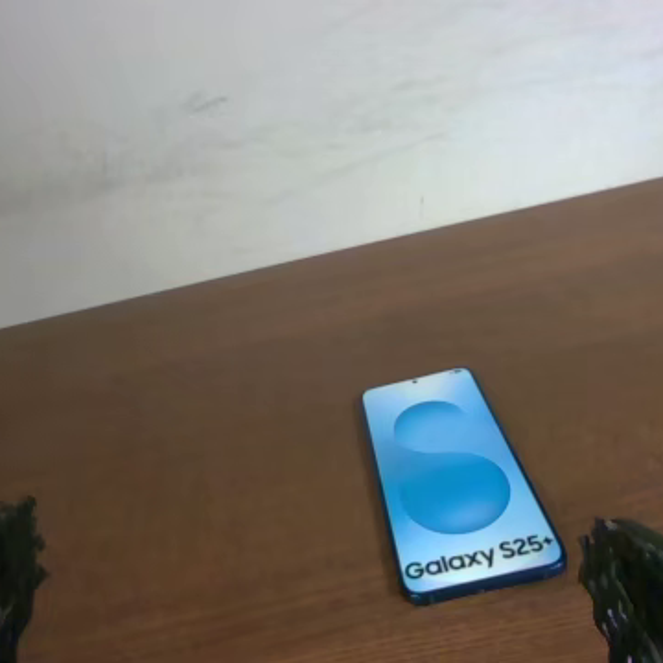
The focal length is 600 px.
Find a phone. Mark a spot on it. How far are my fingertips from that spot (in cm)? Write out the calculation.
Where the fingertips would meet: pixel (318, 544), depth ≈ 9.5 cm
Phone: pixel (476, 540), depth ≈ 27.9 cm
Ahead = object depth − fingertip depth = 27.9 − 9.5 = 18.4 cm
Right of the fingertips ≈ 7.2 cm
Down from the fingertips ≈ 6.3 cm
Total distance = √(ahead² + right² + down²) = √(18.4² + 7.2² + 6.3²) = 20.7 cm
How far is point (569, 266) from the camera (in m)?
0.490
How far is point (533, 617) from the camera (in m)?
0.242
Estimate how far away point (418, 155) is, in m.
0.583
